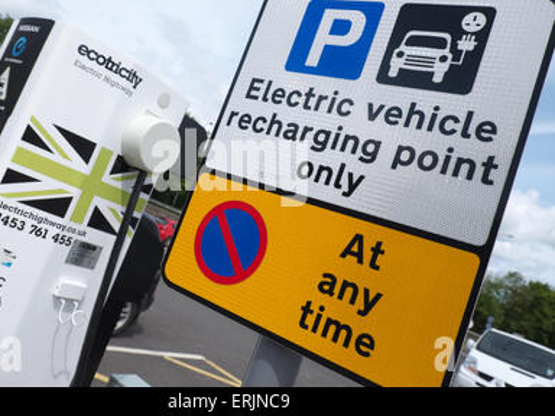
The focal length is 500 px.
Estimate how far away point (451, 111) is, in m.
2.035
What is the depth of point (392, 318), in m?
1.943
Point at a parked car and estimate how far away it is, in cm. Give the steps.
Location: (139, 273)
Edge pixels: (122, 332), (153, 217)
Span in pixels = √((153 − 122)² + (332 − 217)²) = 119 px
Actual span ≈ 110.0 cm
Depth = focal length × actual span / span in pixels = 500 × 110.0 / 119 = 462.2 cm
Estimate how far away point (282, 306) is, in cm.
209.9
